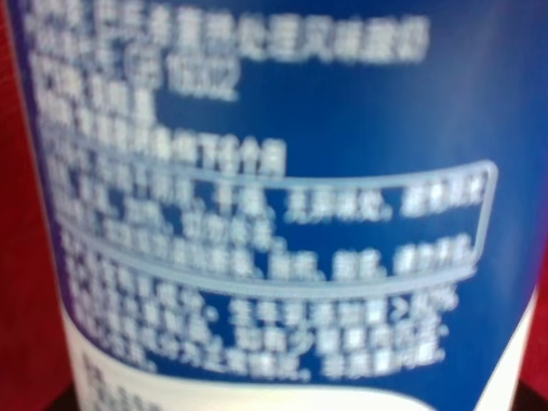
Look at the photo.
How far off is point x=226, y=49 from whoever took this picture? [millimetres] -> Point x=226, y=49 sits about 50mm away.
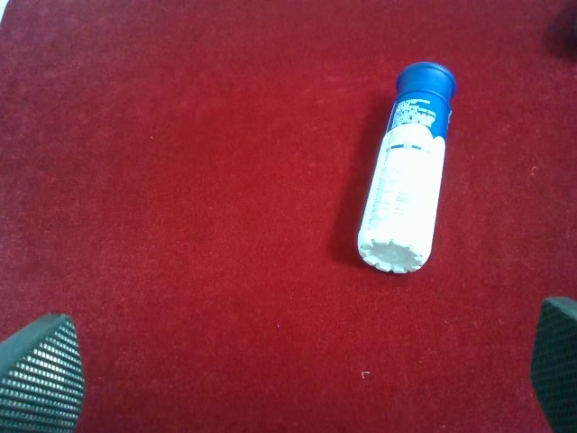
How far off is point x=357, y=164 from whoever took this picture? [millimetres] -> Point x=357, y=164 sits about 455mm away.
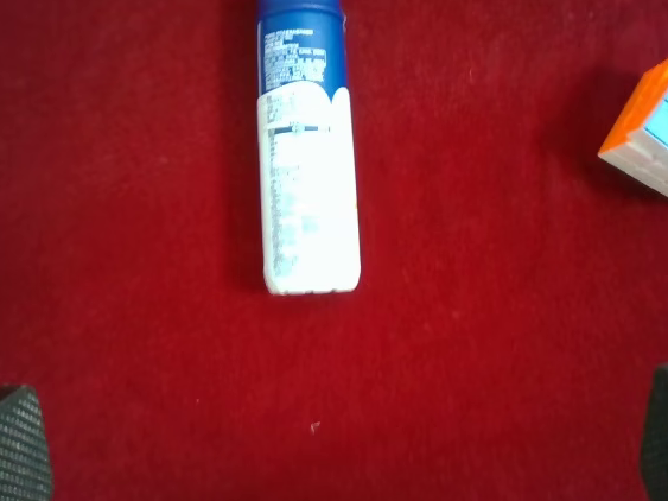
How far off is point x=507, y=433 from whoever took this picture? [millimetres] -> Point x=507, y=433 sits about 405mm away.
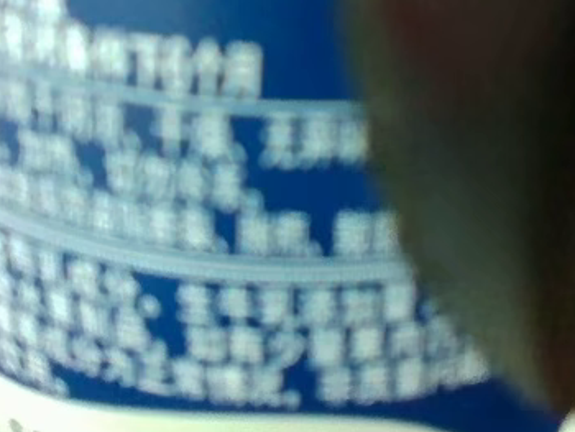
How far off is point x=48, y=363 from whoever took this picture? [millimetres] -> Point x=48, y=363 sits about 65mm away.
